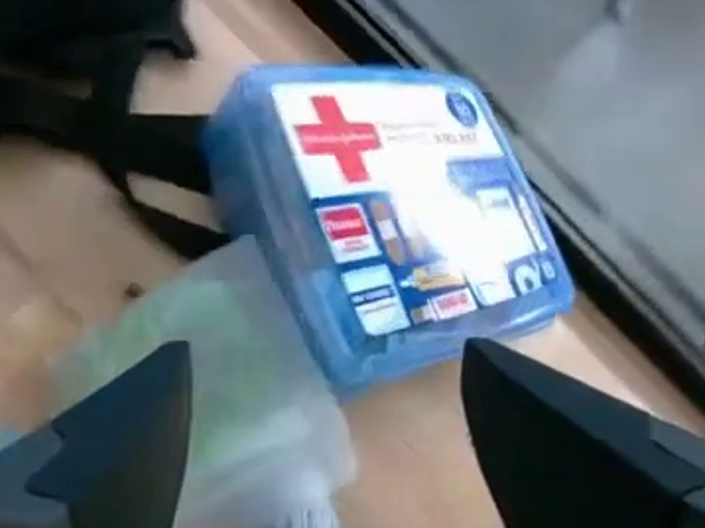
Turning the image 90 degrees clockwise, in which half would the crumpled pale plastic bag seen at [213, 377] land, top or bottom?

top

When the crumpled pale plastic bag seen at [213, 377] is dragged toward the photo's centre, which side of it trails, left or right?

left

